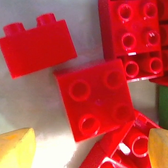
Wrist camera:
Input: Work out how far the long red brick located at (x=129, y=25) is from the camera's viewpoint. Use centimeters. A rough figure will do. Reply in plain English.
Output: I'd estimate 11 centimetres.
Input: How much left-right adjustment before the fingers are lined up with the long red brick located at (x=129, y=25), in centimeters? A rough figure will do. Reply in plain English.
Output: Should be 2 centimetres to the right.
Input: Looking at the image, how far left or right of the fingertips is the small red brick located at (x=37, y=49), in centimeters? A rough figure will do. Reply in plain English.
Output: Approximately 3 centimetres to the left.
Input: Where does the square red brick located at (x=94, y=96) sit relative to the end effector, in its frame, along all three axes, in centimeters? A rough figure will do. Reply in plain English.
Output: 0 centimetres to the right, 2 centimetres up and 0 centimetres back in the gripper frame.
